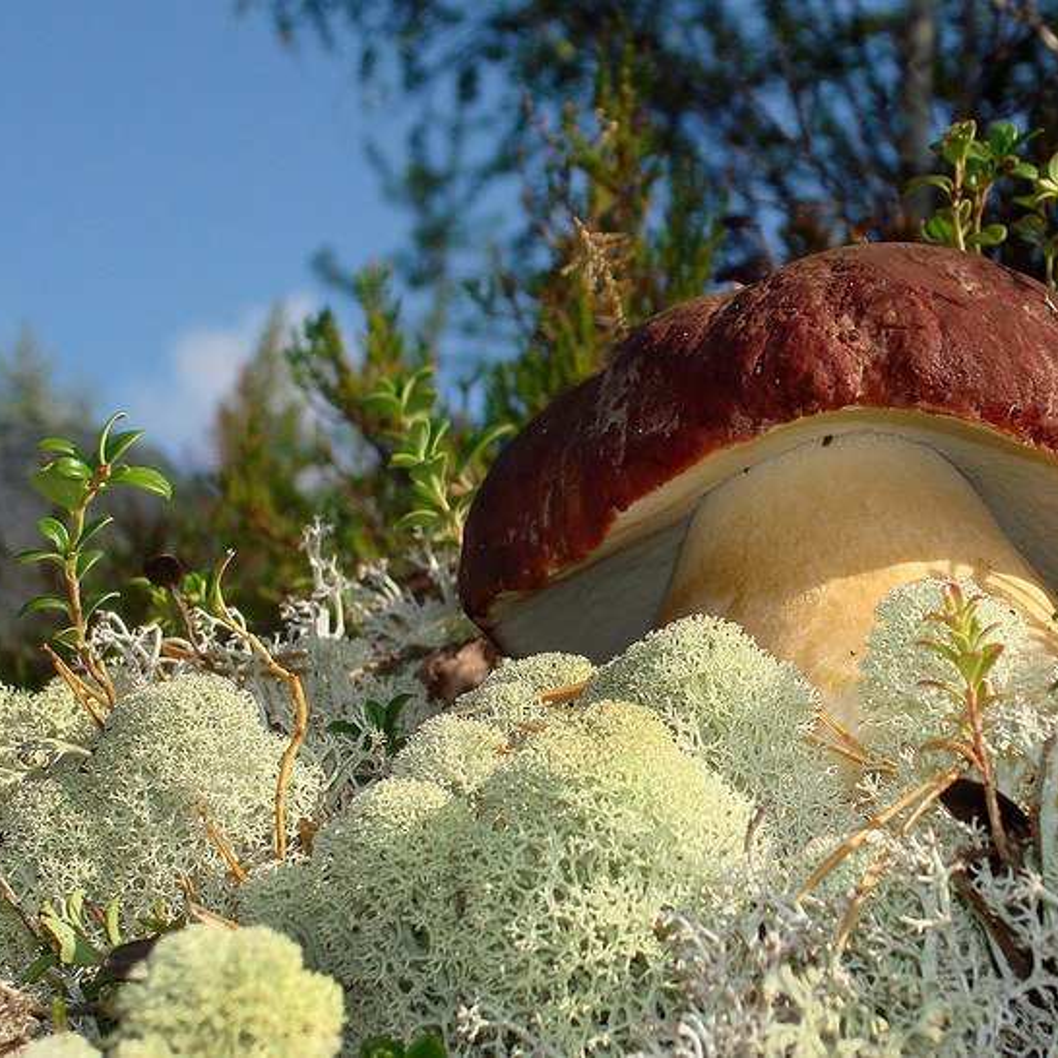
What's the distance from my viewpoint to the mushroom at (826, 466) in cm? 35 cm
Please tell me the depth of the mushroom stem at (843, 551) as seen from the camera. Answer in cm. 34 cm
What's the camera's distance to the white lichen clump at (516, 884) in cm? 26 cm
